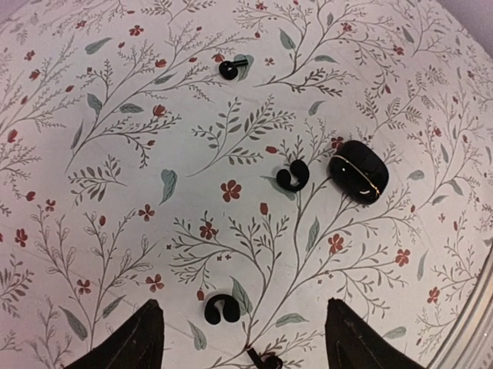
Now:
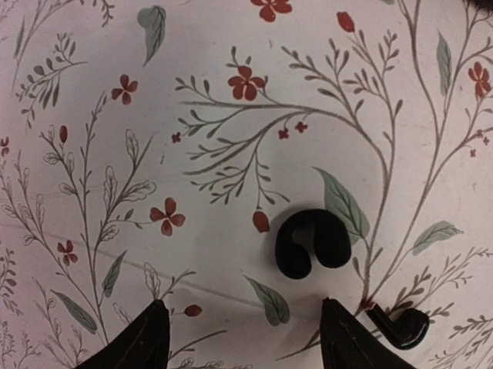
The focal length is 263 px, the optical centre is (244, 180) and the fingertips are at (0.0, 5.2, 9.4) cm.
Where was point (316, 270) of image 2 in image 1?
[222, 322]
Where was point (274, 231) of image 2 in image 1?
[205, 301]
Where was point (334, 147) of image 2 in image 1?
[241, 269]
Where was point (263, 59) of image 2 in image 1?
[218, 221]
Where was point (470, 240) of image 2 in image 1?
[313, 326]
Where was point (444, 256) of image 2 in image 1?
[295, 331]
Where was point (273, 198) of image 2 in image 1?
[208, 286]
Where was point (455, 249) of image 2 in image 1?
[303, 329]
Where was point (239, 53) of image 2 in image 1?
[208, 214]
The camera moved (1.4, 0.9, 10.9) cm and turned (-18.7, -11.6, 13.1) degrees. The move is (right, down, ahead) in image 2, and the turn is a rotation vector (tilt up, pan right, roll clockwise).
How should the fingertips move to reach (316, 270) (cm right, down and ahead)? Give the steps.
In image 1: (222, 322)
Lens distortion: too large to triangulate
Estimated depth ≈ 9.3 cm
Right of the camera ≈ 2.7 cm
Down from the camera ≈ 3.4 cm
Offset = (right, down, depth) - fingertips = (2.7, 3.4, 9.3) - (0.0, 5.2, 9.4) = (2.7, -1.8, -0.1) cm
Between the fingers? maybe
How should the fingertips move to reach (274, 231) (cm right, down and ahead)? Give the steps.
In image 1: (205, 301)
Lens distortion: too large to triangulate
Estimated depth ≈ 9.4 cm
Right of the camera = (x - centre x) · depth / focal length = (274 - 244) · 9.4 / 263 = 1.1 cm
Down from the camera = (y - centre y) · depth / focal length = (231 - 180) · 9.4 / 263 = 1.8 cm
Offset = (right, down, depth) - fingertips = (1.1, 1.8, 9.4) - (0.0, 5.2, 9.4) = (1.1, -3.4, 0.0) cm
Between the fingers? no
